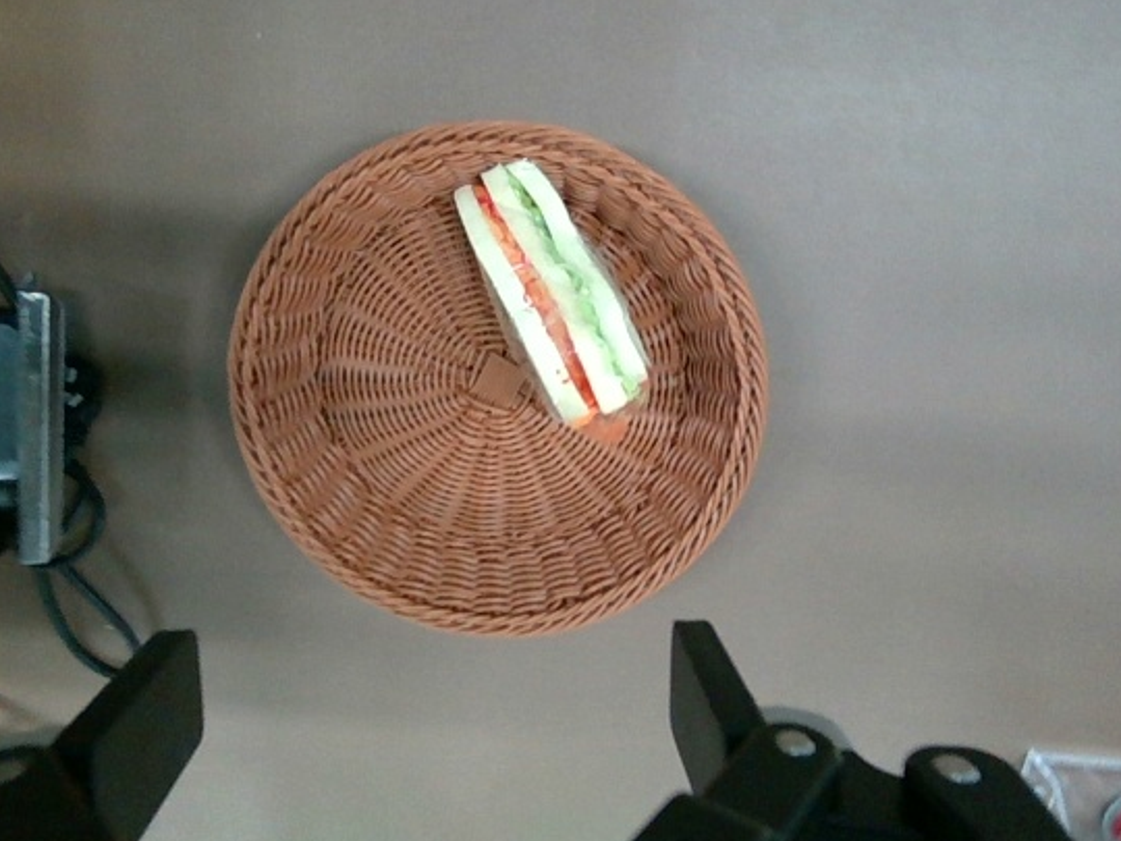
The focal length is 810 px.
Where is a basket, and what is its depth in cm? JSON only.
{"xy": [378, 482], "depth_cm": 49.8}
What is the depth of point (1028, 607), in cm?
52.9
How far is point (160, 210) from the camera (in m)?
0.467
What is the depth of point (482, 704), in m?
0.557
